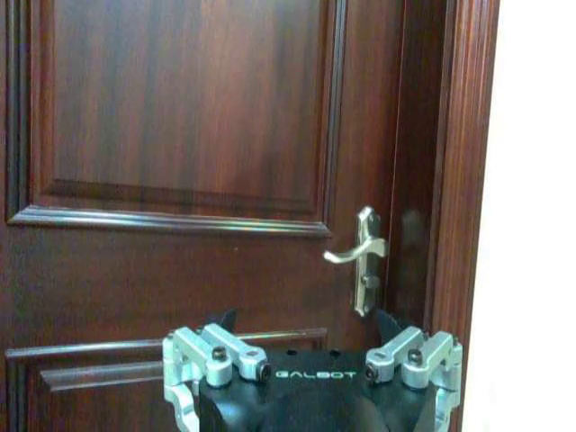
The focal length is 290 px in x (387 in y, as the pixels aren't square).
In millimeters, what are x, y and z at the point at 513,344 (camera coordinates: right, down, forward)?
(403, 174, 534)

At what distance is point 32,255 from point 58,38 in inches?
8.47

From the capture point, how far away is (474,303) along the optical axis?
503mm

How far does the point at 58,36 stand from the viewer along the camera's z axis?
0.376 meters

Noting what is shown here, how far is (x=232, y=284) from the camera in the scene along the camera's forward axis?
46.9 cm

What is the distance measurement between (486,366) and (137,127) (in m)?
0.651

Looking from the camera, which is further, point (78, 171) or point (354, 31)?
point (354, 31)

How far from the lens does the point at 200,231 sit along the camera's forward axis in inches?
17.59

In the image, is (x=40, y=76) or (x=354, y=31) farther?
(x=354, y=31)

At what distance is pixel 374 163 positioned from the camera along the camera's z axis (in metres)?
0.533

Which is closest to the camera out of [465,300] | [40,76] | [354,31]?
[40,76]

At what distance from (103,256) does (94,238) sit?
2.3cm

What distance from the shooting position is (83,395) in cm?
41.4

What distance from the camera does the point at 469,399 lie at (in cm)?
51.8

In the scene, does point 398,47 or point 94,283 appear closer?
point 94,283

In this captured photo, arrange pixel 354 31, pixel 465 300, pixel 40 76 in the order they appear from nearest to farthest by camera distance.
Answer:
pixel 40 76 → pixel 465 300 → pixel 354 31

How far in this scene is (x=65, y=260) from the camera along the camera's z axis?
0.394m

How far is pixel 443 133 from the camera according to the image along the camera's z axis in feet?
1.491

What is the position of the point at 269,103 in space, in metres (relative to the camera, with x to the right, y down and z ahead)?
(-0.039, -0.137, 0.468)

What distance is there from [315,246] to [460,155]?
0.250 meters

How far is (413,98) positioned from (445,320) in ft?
0.922

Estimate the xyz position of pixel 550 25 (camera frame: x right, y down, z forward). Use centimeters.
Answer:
(44.4, -25.0, 50.9)

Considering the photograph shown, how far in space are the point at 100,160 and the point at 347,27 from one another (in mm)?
417
